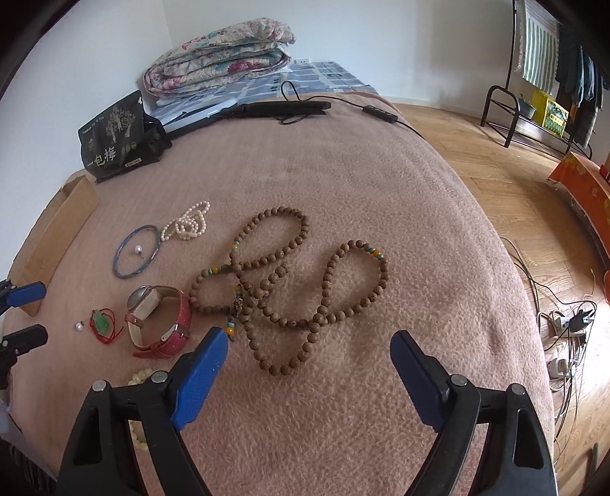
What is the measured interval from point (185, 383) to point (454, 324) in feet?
0.533

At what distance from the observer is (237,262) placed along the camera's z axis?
0.180 m

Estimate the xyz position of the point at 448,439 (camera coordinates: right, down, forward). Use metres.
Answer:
(0.039, 0.047, 0.041)

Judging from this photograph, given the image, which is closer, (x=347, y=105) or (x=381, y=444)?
(x=381, y=444)

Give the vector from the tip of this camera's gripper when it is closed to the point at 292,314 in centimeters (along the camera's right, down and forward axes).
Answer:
(-1.1, -0.3, 2.7)

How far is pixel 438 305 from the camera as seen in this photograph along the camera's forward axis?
14.7 cm

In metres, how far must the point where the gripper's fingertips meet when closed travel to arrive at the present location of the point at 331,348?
0.024

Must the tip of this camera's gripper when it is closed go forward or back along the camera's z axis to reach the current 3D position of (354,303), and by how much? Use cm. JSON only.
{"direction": "forward", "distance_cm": 2.7}

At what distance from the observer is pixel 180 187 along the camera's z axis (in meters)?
0.266

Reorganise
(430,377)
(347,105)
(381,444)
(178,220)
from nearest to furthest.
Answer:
1. (430,377)
2. (381,444)
3. (178,220)
4. (347,105)

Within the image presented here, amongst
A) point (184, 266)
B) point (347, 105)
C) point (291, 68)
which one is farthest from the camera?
point (291, 68)

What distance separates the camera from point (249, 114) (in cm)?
38.6

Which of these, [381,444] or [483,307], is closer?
[381,444]

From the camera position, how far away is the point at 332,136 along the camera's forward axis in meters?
0.303

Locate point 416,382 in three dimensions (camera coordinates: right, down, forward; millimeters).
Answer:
(44, 47, 77)

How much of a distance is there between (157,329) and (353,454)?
168 mm

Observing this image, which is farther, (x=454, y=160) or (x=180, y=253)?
(x=454, y=160)

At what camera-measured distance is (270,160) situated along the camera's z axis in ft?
0.892

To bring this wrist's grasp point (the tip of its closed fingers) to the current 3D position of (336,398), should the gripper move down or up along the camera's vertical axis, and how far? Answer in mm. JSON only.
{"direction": "down", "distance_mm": 42}

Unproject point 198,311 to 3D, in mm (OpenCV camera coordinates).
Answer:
(-81, 35, 162)

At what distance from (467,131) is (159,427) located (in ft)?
5.624

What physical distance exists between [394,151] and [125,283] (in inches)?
13.86

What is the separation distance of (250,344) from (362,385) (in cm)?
7.6

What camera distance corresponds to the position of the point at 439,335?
135mm

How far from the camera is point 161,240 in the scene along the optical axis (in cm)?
21.1

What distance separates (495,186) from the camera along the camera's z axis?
2.367 feet

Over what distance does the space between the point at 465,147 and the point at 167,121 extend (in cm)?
132.4
